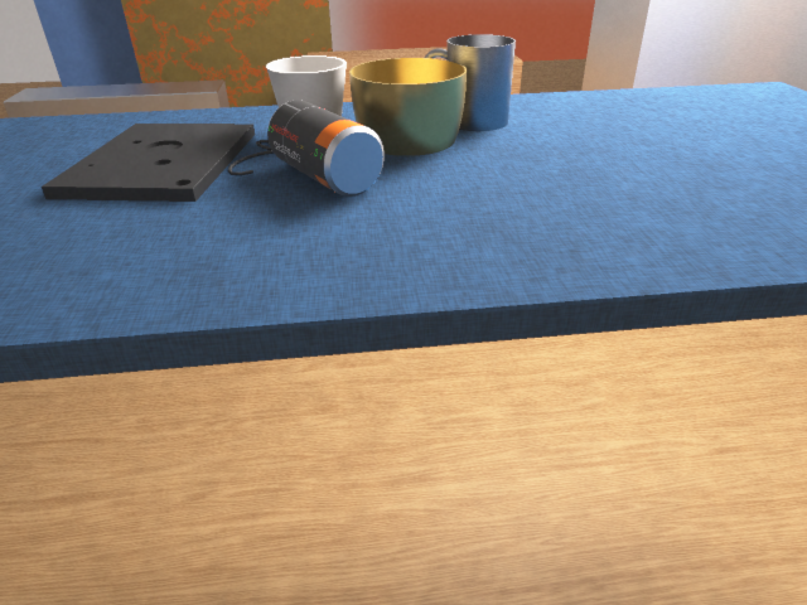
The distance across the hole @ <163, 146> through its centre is 4 centimeters.
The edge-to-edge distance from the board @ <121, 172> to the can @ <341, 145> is 5 centimeters.
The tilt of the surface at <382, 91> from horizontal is 90°.
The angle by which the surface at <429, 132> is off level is 80°.
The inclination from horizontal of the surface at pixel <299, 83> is 81°.
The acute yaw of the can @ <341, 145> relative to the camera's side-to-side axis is 53°.
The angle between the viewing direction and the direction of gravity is 56°.
